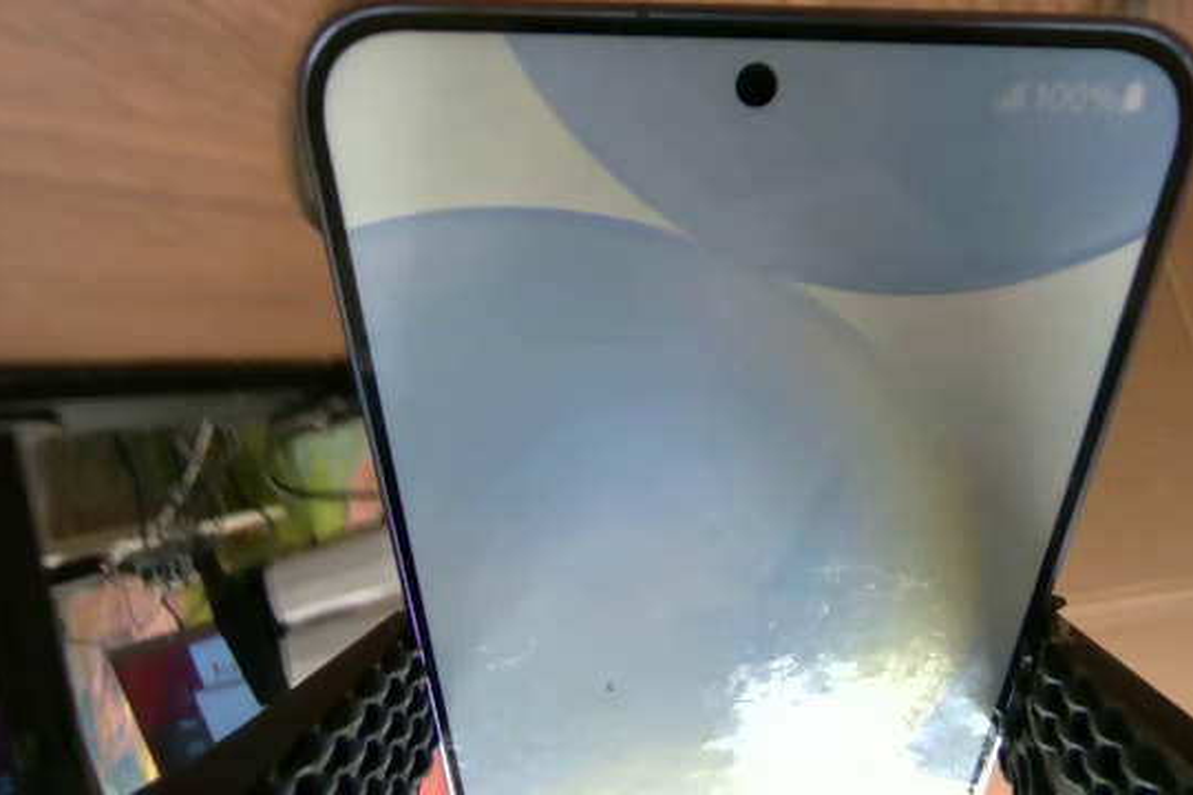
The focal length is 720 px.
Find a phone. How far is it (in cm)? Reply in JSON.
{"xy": [745, 246], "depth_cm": 6.4}
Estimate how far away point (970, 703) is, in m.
0.092
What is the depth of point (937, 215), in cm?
6.4
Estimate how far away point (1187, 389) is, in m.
0.788
